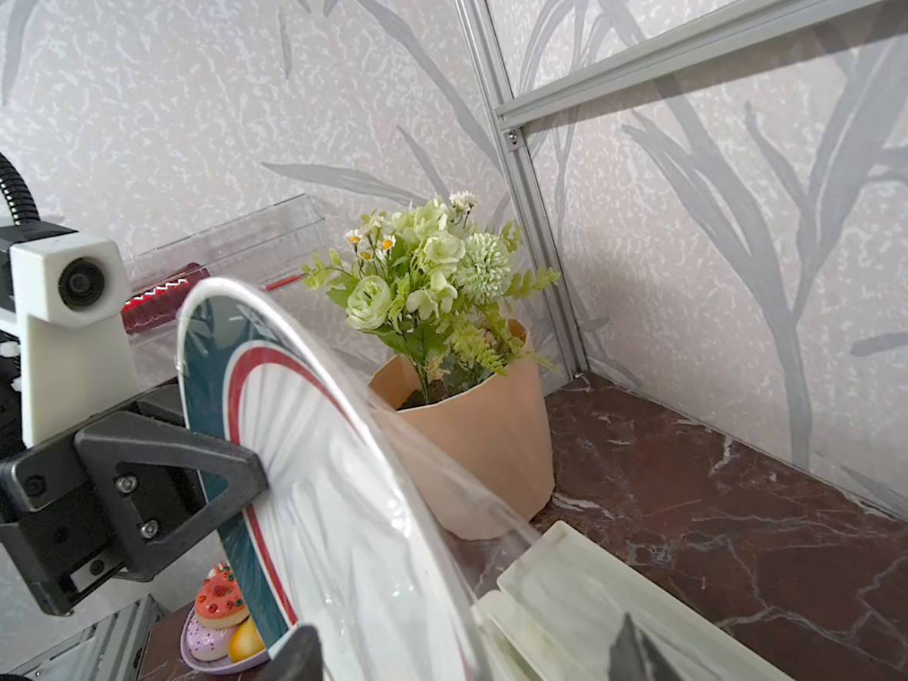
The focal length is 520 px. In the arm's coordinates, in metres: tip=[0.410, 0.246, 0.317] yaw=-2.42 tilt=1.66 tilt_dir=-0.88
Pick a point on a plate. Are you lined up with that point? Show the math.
Plate: at (338, 560)
Where the gripper would land if lowered straight down: (478, 674)
Error right in the image ≈ -0.049 m
Error up in the image ≈ 0.059 m
Image right, in the arm's axes = (cos(yaw), sin(yaw)) = (cos(-2.42), sin(-2.42)) = (-0.751, -0.661)
Image up, in the arm's axes = (-sin(yaw), cos(yaw)) = (0.661, -0.751)
Move = error right · image right + error up · image up = -0.049 · (-0.751, -0.661) + 0.059 · (0.661, -0.751) = (0.076, -0.012) m
New position = tip + move = (0.410, 0.246) + (0.076, -0.012) = (0.486, 0.234) m
Distance to move = √(0.076² + (-0.012)²) = 0.077 m
Lined up (within 0.02 m)? 0.077 ≥ 0.02, so no
